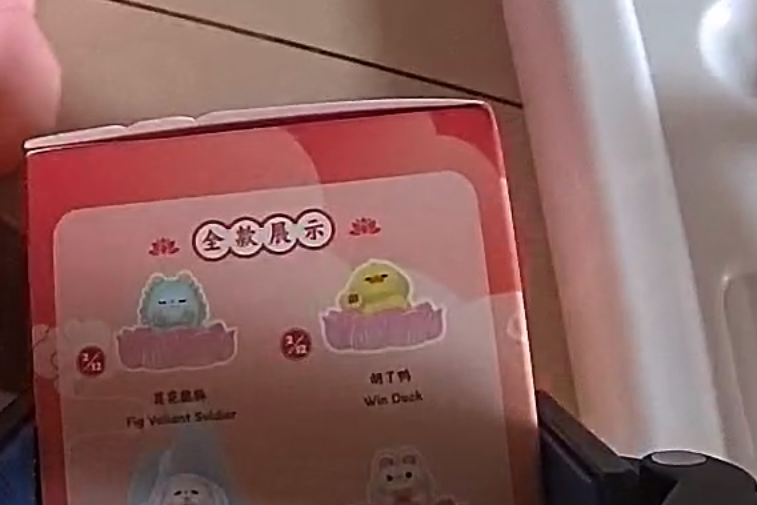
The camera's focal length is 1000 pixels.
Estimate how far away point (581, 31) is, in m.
0.21
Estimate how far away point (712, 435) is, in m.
0.19
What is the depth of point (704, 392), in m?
0.19
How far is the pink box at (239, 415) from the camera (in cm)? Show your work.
Actual span ≈ 6.0 cm
Edges: (40, 432), (531, 391)
Span in pixels = √((531 - 40)² + (432 - 391)²) = 493 px
Distance = focal length · actual span / span in pixels = 1000 · 6.0 / 493 = 12.2 cm
